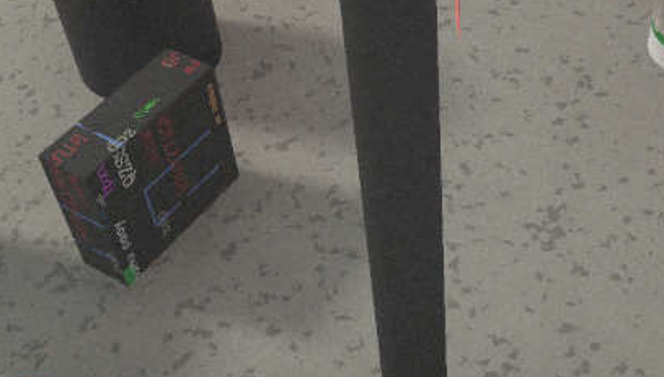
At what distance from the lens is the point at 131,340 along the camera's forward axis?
1.580 feet

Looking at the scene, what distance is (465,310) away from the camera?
47.3cm

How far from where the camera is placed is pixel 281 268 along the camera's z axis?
0.502 meters

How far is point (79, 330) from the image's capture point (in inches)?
19.23

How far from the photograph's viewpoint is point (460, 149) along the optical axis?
54.5cm

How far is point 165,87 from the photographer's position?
0.485 m

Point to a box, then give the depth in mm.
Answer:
(142, 165), 477 mm

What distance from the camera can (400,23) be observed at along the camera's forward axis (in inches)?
10.38
